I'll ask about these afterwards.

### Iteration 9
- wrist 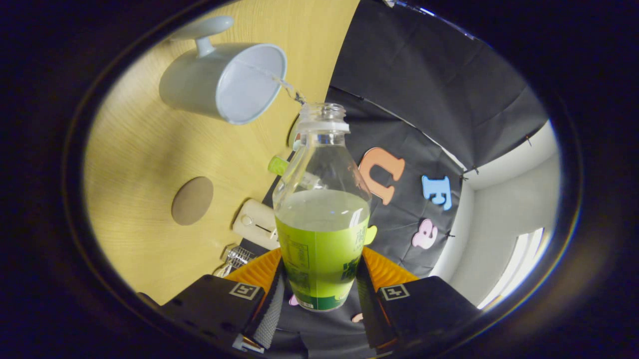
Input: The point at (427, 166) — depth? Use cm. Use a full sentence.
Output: The z-distance from the camera to the point at (427, 166) is 98 cm.
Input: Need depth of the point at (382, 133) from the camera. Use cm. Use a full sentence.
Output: The estimated depth of the point at (382, 133) from the camera is 88 cm.
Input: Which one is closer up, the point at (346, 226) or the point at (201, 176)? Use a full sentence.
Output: Of the point at (346, 226) and the point at (201, 176), the one in front from the camera's view is the point at (346, 226).
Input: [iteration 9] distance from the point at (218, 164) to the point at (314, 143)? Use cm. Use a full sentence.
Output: From the point at (218, 164) to the point at (314, 143) it is 27 cm.

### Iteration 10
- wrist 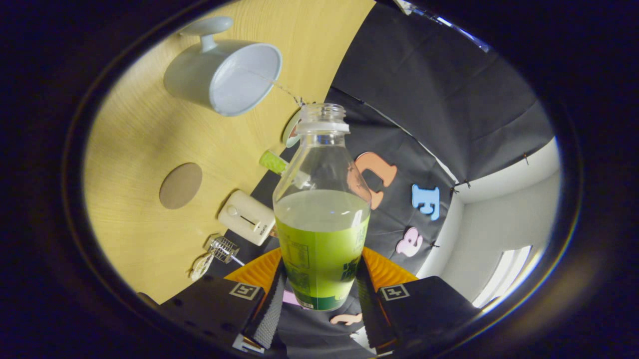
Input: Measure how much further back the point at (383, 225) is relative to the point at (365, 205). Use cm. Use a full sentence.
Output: Subtracting the depth of the point at (365, 205) from that of the point at (383, 225) gives 81 cm.
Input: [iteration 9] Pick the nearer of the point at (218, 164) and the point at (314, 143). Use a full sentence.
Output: Weighing the point at (218, 164) against the point at (314, 143) for camera distance, the nearer is the point at (314, 143).
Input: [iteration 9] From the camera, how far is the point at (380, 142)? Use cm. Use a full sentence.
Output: The z-distance from the camera to the point at (380, 142) is 88 cm.
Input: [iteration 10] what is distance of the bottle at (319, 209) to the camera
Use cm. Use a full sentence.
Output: In camera coordinates, the bottle at (319, 209) has a depth of 8 cm.
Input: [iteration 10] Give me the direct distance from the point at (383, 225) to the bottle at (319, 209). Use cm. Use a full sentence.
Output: From the point at (383, 225) to the bottle at (319, 209) it is 93 cm.
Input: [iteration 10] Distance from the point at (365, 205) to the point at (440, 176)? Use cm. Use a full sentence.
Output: The point at (440, 176) and the point at (365, 205) sit about 144 cm from each other.
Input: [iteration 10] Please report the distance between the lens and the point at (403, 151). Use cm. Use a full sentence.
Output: The point at (403, 151) is at a depth of 98 cm.
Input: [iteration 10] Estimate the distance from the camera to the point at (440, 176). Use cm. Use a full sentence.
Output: The point at (440, 176) appears at a camera distance of 113 cm.
